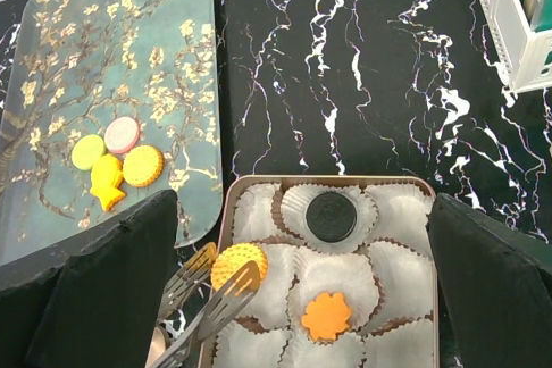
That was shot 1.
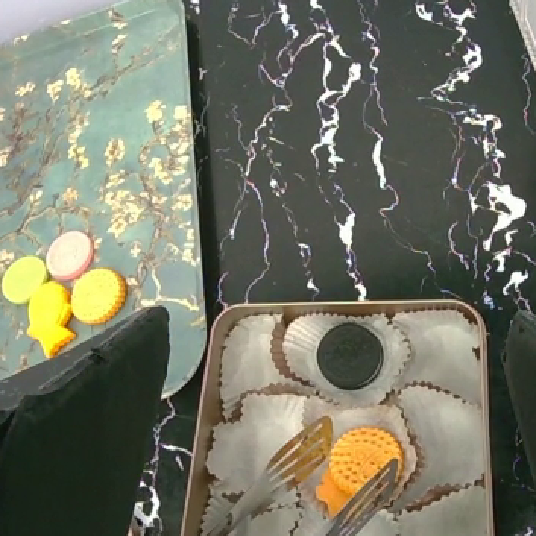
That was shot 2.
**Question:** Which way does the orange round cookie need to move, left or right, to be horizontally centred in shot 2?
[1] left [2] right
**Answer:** [1]

